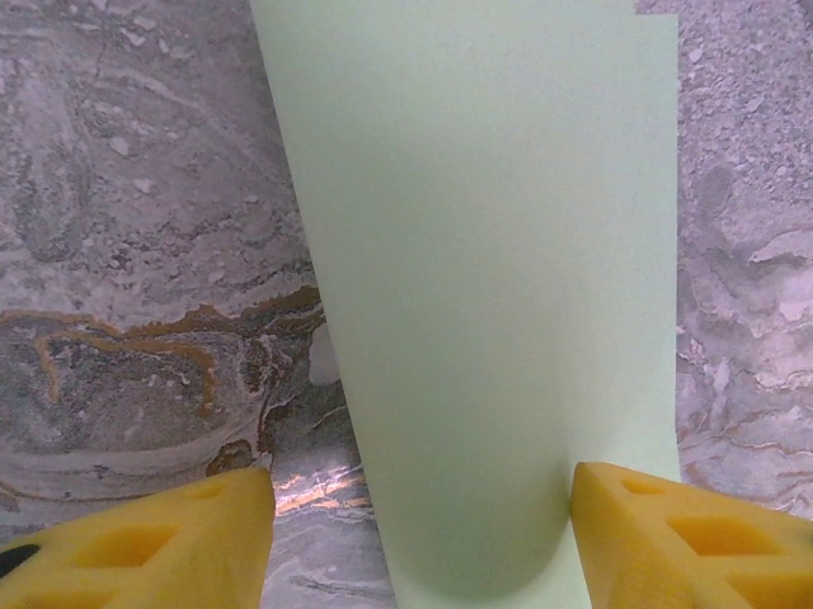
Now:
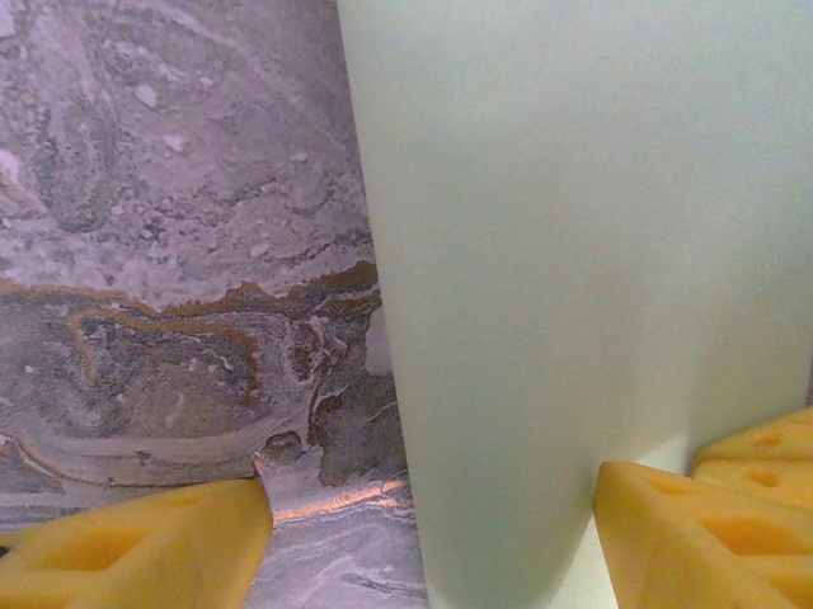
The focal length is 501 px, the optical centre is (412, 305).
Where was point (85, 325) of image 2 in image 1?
[52, 346]
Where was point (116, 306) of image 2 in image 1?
[82, 328]
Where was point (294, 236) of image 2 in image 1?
[246, 265]
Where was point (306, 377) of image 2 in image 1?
[257, 389]
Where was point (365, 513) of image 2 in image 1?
[310, 515]
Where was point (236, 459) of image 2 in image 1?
[190, 469]
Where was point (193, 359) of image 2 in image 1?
[153, 375]
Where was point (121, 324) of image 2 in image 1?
[86, 344]
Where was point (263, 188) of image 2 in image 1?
[220, 224]
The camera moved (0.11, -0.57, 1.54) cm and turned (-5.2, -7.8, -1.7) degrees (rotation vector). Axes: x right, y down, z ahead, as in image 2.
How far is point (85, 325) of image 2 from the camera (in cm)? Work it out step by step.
Match in image 1: (52, 346)
Lens distortion: small
With the camera's turn undone = (52, 346) rotated by (5.2, 7.8, 1.7) degrees = (147, 290)
Shift in x = 147 - 85 = 62 px
Pixels from centre = 147 - 412 = -265 px
Depth = (focal length * move right - pixels from centre * move ahead) / shift = (501 * 0.11 - (-265) * 1.54) / 62 = (55.11 - (-408.1)) / 62 = 463.21 / 62 = 7.5 cm
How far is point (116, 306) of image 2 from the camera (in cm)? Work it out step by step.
Match in image 1: (82, 328)
Lens distortion: small
With the camera's turn undone = (82, 328) rotated by (5.2, 7.8, 1.7) degrees = (172, 274)
Shift in x = 172 - 116 = 56 px
Pixels from centre = 172 - 412 = -240 px
Depth = (focal length * move right - pixels from centre * move ahead) / shift = (501 * 0.11 - (-240) * 1.54) / 56 = (55.11 - (-369.6)) / 56 = 424.71 / 56 = 7.6 cm
